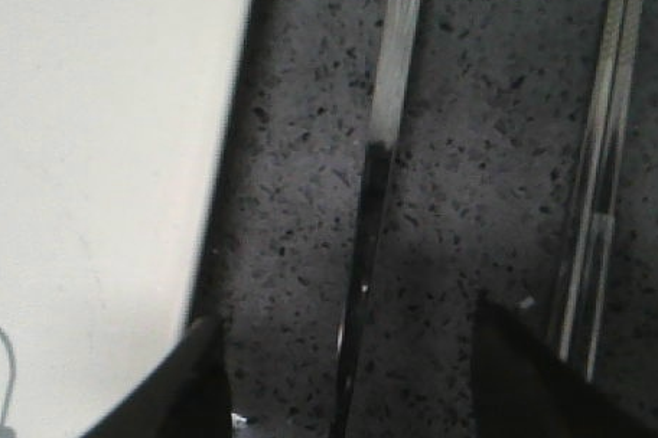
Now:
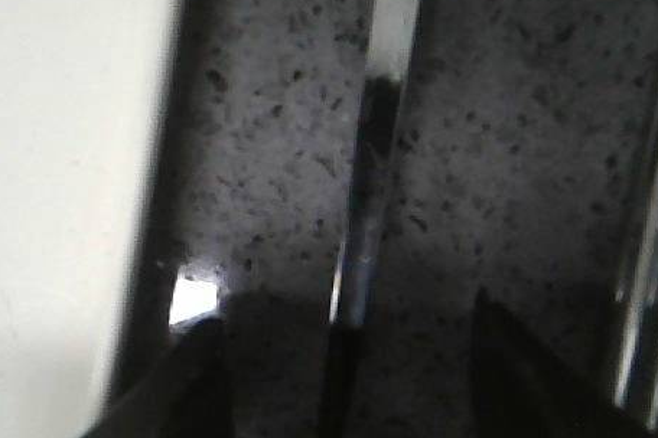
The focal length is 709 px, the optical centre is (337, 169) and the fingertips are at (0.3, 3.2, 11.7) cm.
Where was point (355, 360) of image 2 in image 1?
[363, 328]
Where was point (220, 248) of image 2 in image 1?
[260, 239]
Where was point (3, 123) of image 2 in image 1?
[101, 145]
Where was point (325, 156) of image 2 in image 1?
[341, 170]
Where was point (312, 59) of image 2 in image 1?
[332, 100]
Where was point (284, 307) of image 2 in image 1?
[309, 285]
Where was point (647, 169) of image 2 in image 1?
[580, 181]
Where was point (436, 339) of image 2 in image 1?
[425, 310]
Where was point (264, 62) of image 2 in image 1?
[297, 102]
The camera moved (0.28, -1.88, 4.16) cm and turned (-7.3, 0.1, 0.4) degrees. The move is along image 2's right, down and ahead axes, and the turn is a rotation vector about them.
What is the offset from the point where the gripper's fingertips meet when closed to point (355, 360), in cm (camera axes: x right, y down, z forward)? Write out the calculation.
In image 1: (363, 328)
Lens distortion: small
With the camera's turn undone = (363, 328) rotated by (7.3, -0.1, -0.4) degrees = (362, 235)
Parallax in y = 235 − 360 = -125 px
Pixels from centre = 235 − 169 = 66 px
Depth = (focal length × move down − pixels from centre × move ahead) ÷ parallax = (709 × (-1.88) − 66 × 4.16) ÷ (-125) = (-1332.92 − 274.56) ÷ (-125) = -1607.48 ÷ (-125) = 12.9 cm
Right of the camera = (x − centre x) × depth ÷ focal length = (355 − 337) × 12.9 ÷ 709 = 0.3 cm
Down from the camera = (y − centre y) × depth ÷ focal length = (360 − 169) × 12.9 ÷ 709 = 3.5 cm
Offset = (right, down, depth) − fingertips = (0.3, 3.5, 12.9) − (0.3, 3.2, 11.7) = (0.0, 0.3, 1.2) cm
Between the fingers? maybe
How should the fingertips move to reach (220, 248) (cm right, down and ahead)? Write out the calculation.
In image 1: (260, 239)
Lens distortion: small
With the camera's turn undone = (260, 239) rotated by (7.3, -0.1, -0.4) degrees = (259, 149)
Parallax in y = 149 − 248 = -99 px
Pixels from centre = 149 − 169 = -20 px
Depth = (focal length × move down − pixels from centre × move ahead) ÷ parallax = (709 × (-1.88) − (-20) × 4.16) ÷ (-99) = (-1332.92 − (-83.2)) ÷ (-99) = -1249.72 ÷ (-99) = 12.6 cm
Right of the camera = (x − centre x) × depth ÷ focal length = (220 − 337) × 12.6 ÷ 709 = -2.1 cm
Down from the camera = (y − centre y) × depth ÷ focal length = (248 − 169) × 12.6 ÷ 709 = 1.4 cm
Offset = (right, down, depth) − fingertips = (-2.1, 1.4, 12.6) − (0.3, 3.2, 11.7) = (-2.4, -1.8, 0.9) cm
Between the fingers? maybe
